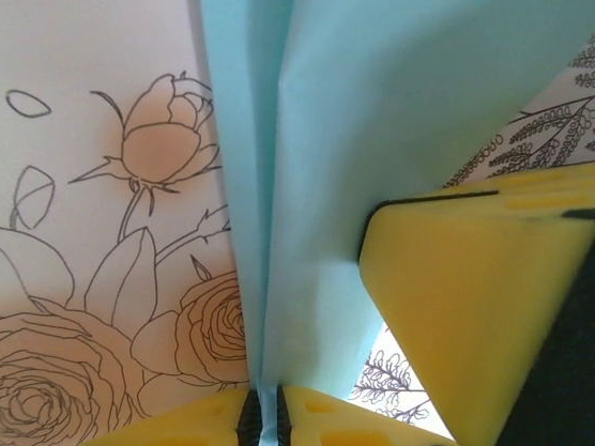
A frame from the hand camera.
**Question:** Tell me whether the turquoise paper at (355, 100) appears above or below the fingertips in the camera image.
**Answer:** above

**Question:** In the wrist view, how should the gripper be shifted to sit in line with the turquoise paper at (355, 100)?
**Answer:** right by 16 millimeters, up by 64 millimeters

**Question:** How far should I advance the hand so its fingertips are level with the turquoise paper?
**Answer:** 9 millimeters

